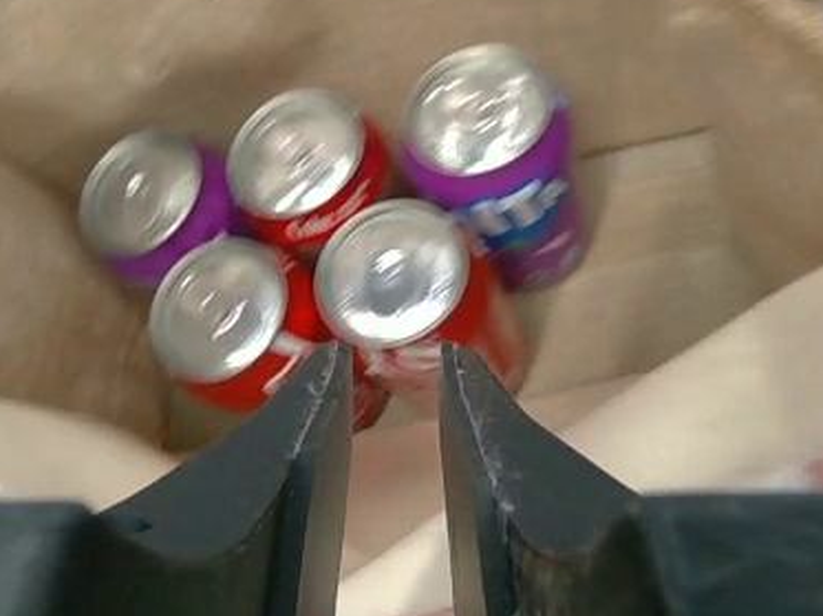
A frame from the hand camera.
**If a tool must reach the red Coke can located at x=307, y=162 from the side not facing the purple can located at x=488, y=140, is that right or left, from the camera's view?
[A] right
[B] left**
B

**To swap the places of the red Coke can located at x=307, y=162 and the purple can located at x=488, y=140, which way in the image must the red Coke can located at x=307, y=162 move, left or right?
[A] right
[B] left**
A

